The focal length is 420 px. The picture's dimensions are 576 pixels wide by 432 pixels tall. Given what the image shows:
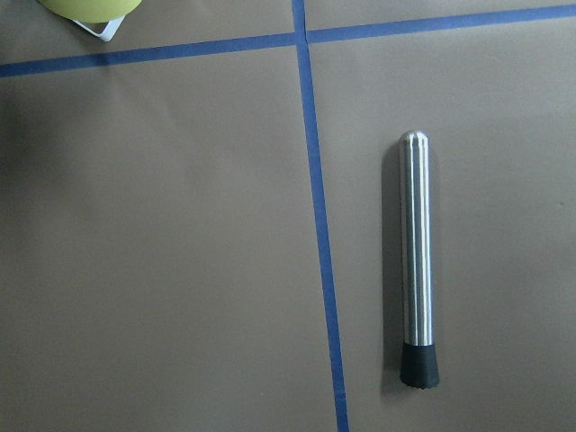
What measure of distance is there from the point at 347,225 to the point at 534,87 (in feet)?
0.628

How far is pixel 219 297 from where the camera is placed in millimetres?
352

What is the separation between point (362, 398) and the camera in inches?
14.43

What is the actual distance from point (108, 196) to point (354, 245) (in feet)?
0.674

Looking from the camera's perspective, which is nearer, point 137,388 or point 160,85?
point 160,85

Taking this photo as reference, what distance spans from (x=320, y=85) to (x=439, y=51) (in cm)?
10.0

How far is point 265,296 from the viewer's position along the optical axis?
35.4cm

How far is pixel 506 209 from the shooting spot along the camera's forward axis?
355 mm

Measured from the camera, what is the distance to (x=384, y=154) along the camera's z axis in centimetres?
34.6

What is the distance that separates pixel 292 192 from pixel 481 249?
16.9 centimetres

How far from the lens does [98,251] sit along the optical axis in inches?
13.53

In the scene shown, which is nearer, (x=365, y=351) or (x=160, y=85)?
(x=160, y=85)

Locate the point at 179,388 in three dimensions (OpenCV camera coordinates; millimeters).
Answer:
(-93, 146, 358)

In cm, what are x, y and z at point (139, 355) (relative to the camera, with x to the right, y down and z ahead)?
(-12.6, 11.6, 35.4)

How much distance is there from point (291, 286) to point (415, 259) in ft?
0.342

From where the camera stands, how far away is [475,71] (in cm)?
34.2

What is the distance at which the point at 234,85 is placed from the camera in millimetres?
335

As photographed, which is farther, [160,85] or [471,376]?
[471,376]

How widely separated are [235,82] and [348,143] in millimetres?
104

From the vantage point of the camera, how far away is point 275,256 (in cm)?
35.0

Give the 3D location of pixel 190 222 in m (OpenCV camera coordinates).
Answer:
(-0.081, 0.004, 0.344)
